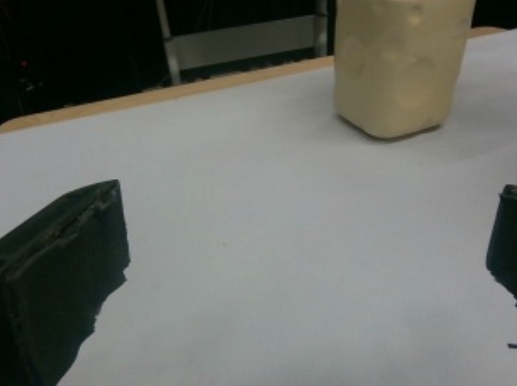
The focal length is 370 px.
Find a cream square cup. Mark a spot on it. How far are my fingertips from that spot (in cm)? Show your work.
Where the fingertips would meet: at (304, 207), depth ~ 11.4 cm
Cream square cup: at (400, 34), depth ~ 25.4 cm
Forward = object depth - fingertip depth = 25.4 - 11.4 = 14.0 cm
Right of the fingertips ~ 7.9 cm
Down from the fingertips ~ -11.1 cm
Straight-line distance = sqrt(forward**2 + right**2 + down**2) = sqrt(14.0**2 + 7.9**2 + (-11.1)**2) = 19.5 cm
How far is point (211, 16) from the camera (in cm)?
166.7
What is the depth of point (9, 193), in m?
0.276
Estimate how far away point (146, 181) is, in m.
0.280
